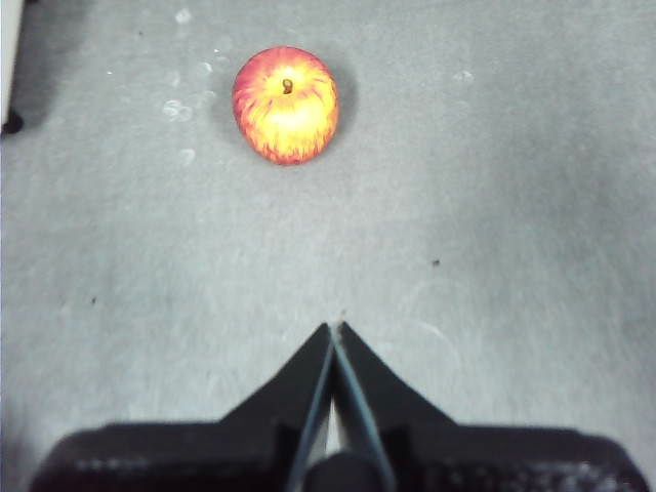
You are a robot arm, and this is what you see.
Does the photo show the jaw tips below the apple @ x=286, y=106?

yes

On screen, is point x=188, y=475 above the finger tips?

no

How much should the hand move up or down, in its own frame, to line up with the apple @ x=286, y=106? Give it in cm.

up: 4.7 cm

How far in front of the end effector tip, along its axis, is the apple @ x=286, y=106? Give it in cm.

20.5 cm

